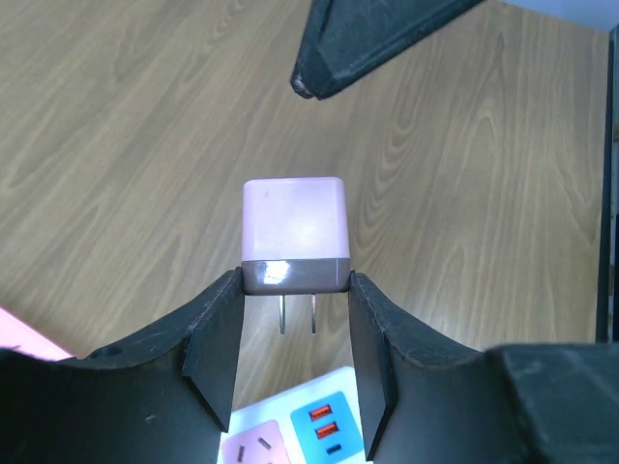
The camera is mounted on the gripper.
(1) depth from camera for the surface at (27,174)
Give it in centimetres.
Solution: 30.6 centimetres
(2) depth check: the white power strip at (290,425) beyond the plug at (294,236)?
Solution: yes
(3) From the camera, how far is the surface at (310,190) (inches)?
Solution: 5.7 inches
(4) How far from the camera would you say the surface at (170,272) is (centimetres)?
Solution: 28.0 centimetres
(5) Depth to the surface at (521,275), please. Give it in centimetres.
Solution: 29.9 centimetres
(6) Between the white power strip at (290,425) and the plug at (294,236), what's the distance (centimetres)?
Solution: 13.1 centimetres
